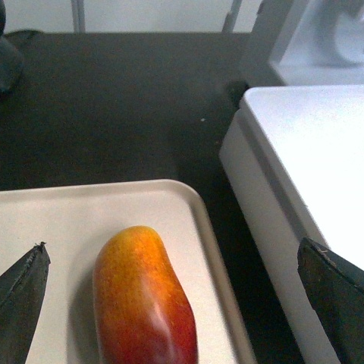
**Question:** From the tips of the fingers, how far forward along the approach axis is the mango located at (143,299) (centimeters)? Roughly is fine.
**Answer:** 4 cm forward.

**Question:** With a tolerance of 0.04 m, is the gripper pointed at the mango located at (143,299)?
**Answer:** No.

